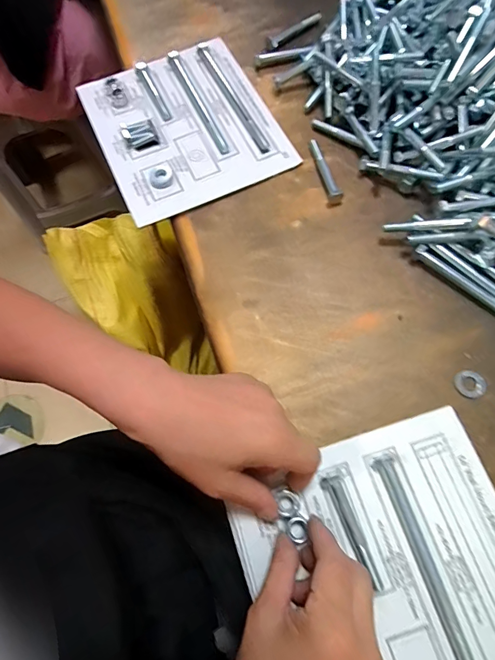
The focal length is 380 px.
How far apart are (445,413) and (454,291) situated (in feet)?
0.393

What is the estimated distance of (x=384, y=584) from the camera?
0.886ft

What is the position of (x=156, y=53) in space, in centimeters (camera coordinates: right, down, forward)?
(-11.8, -36.0, 49.9)

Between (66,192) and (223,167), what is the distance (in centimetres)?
118.9

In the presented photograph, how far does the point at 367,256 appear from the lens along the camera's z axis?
1.243 feet

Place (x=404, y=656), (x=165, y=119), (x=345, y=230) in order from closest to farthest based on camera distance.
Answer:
(x=404, y=656)
(x=345, y=230)
(x=165, y=119)

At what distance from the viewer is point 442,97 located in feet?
1.262

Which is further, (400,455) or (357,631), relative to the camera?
(400,455)

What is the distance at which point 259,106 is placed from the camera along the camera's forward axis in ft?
1.482

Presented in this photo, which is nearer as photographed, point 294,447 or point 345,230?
point 294,447

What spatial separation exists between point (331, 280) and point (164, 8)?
48.6cm

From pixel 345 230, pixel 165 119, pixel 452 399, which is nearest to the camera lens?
pixel 452 399

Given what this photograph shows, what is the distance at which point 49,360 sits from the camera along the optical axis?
0.815 ft

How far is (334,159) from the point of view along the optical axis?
0.420 metres

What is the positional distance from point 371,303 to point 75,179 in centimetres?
134.1

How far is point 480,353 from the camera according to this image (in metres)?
0.338

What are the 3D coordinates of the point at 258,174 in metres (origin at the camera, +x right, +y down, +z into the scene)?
(0.012, -0.169, 0.416)

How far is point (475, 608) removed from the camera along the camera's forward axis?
0.264 m

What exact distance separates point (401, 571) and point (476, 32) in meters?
0.480

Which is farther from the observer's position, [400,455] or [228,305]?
[228,305]

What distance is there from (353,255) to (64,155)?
1406mm

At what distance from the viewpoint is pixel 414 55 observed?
1.313 feet

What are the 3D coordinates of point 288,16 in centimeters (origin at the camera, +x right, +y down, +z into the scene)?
(5.5, -42.0, 51.2)
